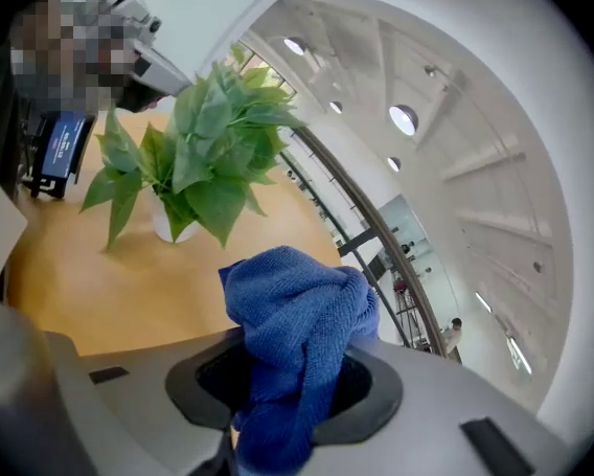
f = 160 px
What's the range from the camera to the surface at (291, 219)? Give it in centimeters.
64.2 cm.
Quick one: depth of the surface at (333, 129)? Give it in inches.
230.9 in.
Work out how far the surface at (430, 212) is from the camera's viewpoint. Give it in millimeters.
5149 mm.
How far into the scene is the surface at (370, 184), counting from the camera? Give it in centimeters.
592.3 cm.
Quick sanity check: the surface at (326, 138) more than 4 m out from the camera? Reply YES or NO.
YES.
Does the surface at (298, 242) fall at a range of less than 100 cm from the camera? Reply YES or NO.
YES.
